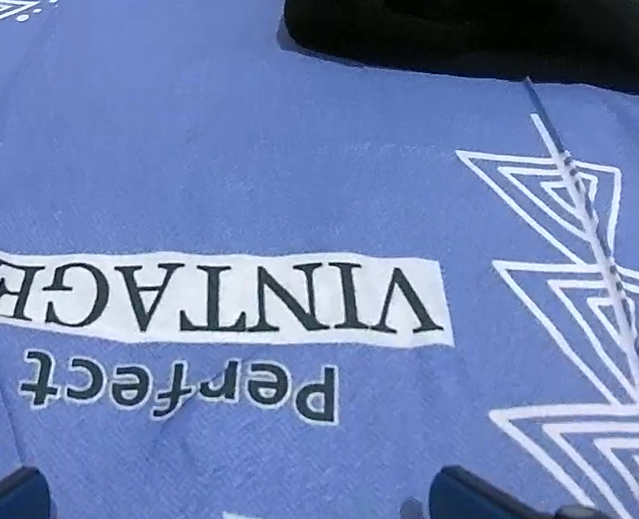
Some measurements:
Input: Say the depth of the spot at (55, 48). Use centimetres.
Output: Roughly 26.4 centimetres from the viewpoint.
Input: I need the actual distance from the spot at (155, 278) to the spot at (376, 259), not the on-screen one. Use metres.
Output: Around 0.071 metres.
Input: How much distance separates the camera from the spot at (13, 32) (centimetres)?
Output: Looks like 27.1 centimetres.
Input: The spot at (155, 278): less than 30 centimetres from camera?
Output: Yes.
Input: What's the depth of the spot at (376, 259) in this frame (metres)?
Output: The camera is 0.198 metres from the spot at (376, 259).
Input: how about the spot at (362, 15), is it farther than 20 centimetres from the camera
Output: Yes.
